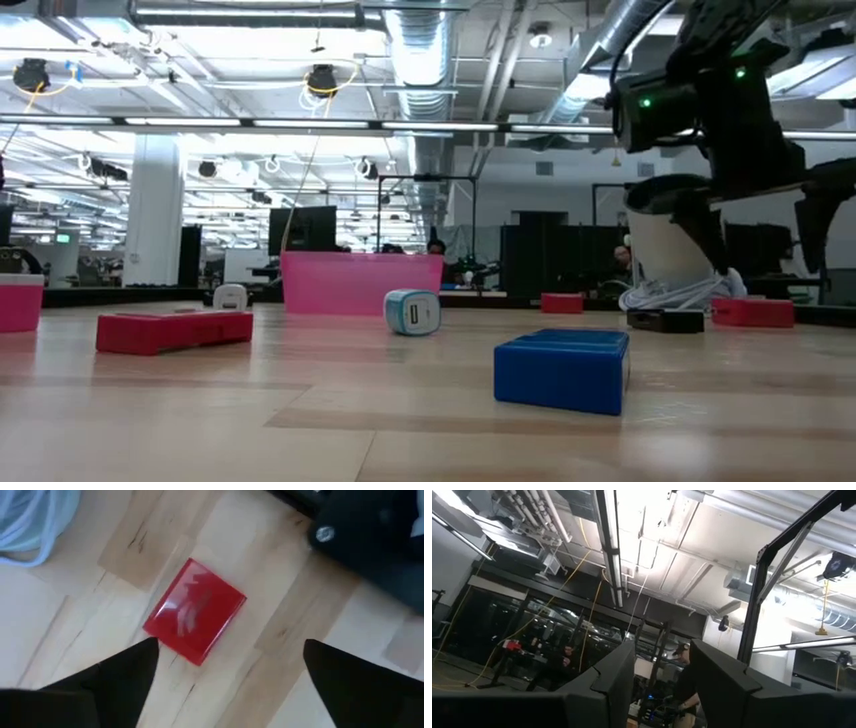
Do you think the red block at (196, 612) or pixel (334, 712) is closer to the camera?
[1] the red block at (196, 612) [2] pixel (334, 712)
2
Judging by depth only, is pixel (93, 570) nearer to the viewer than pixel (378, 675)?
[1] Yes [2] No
2
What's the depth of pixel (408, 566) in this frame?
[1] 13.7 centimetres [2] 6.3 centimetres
1
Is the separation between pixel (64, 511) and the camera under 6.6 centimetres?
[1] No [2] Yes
1
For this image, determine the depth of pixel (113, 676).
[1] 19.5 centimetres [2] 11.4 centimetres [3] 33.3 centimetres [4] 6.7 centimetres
4
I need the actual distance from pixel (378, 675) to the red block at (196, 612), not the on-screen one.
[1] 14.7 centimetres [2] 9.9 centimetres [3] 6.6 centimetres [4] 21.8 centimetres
2
